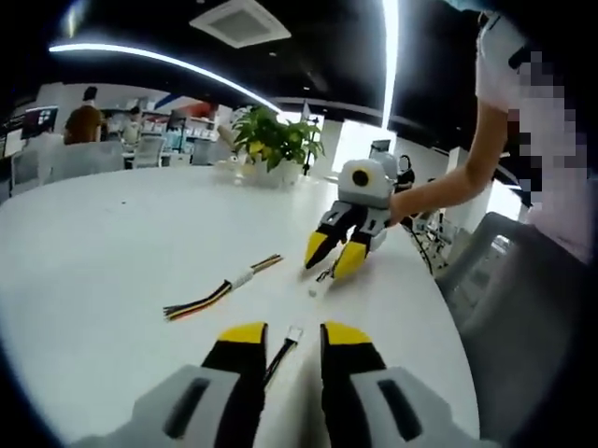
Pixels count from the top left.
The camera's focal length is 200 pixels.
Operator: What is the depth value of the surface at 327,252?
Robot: Its depth is about 0.240 meters.
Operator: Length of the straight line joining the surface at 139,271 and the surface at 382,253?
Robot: The distance is about 0.383 meters.
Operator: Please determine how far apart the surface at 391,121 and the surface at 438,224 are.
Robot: My estimate is 2.999 meters.
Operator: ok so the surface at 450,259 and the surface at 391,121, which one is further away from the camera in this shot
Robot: Farther: the surface at 391,121
